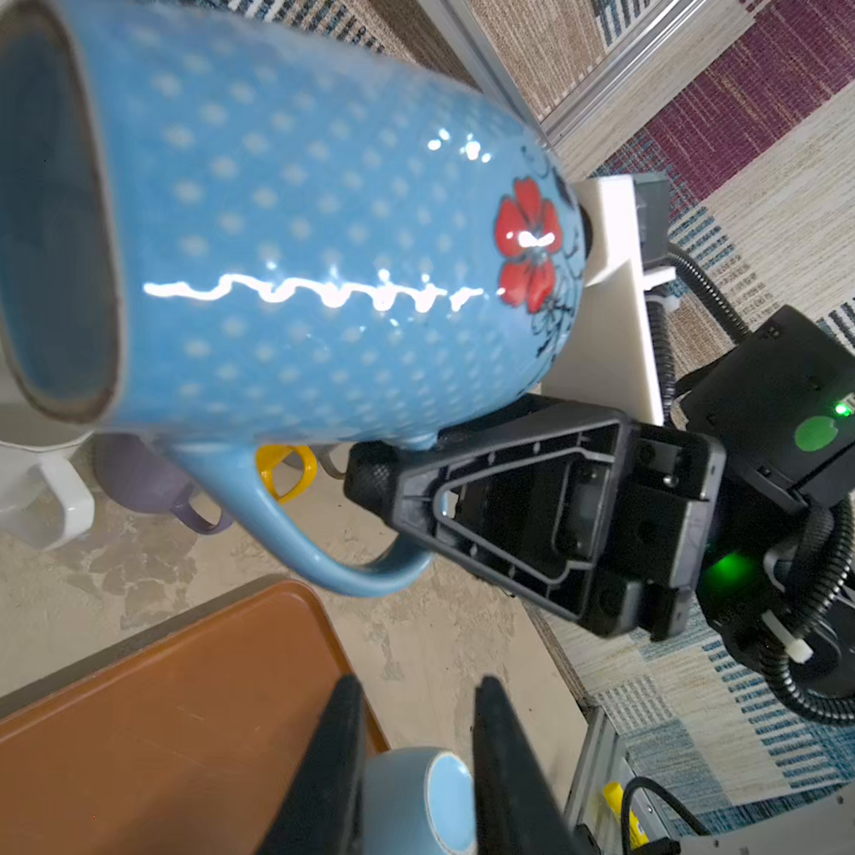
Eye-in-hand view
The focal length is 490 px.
If something is placed just right of the blue-and-white ceramic mug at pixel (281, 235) in the picture, is it on the side of the blue-and-white ceramic mug that faces the purple cup?
No.

Suppose the picture is drawn on a screen starting at its bottom row. Which shows up first, the purple cup or the blue-and-white ceramic mug?
The purple cup.

The purple cup lands on which side, right or left, if the image is flipped top-to-bottom?
Left.

When adding a border on one side to centre the brown plastic tray at pixel (135, 774), which side gets the border, right or left?
Left.

If a ripple spread out evenly in all directions from the camera, which object would it pass first, the blue-and-white ceramic mug or the purple cup?
The blue-and-white ceramic mug.

To bring the brown plastic tray at pixel (135, 774) to the middle of the view, should the image content be dragged right or left?
Right.

